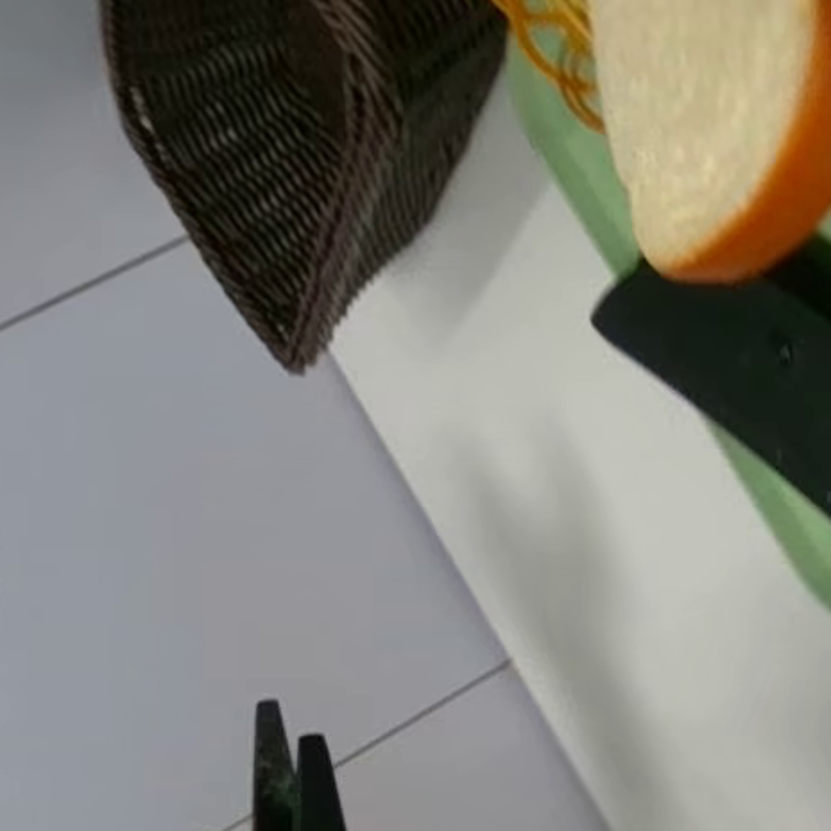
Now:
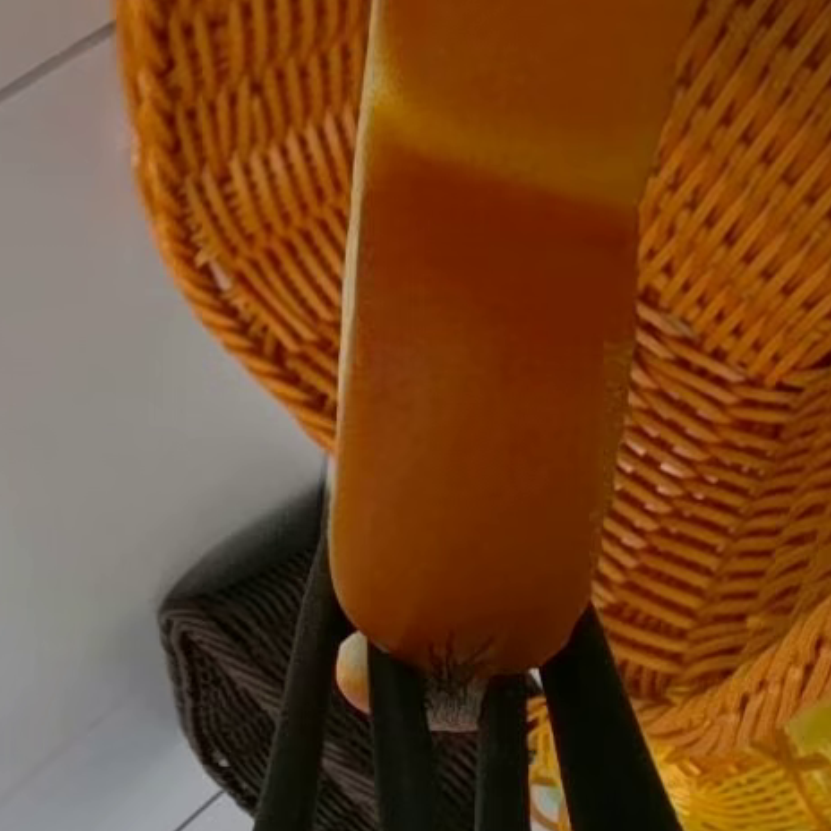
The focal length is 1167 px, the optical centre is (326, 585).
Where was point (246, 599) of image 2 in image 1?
out of view
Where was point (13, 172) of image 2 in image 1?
out of view
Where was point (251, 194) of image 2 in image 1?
out of view
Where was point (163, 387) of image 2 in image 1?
out of view
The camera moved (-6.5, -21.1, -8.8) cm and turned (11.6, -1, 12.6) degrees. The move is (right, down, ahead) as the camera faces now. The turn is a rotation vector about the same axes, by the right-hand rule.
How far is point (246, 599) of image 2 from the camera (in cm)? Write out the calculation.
In image 1: out of view, so can't triangulate
Depth by eye ≈ 53.7 cm
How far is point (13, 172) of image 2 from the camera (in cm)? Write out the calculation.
In image 1: out of view, so can't triangulate
Depth by eye ≈ 28.4 cm
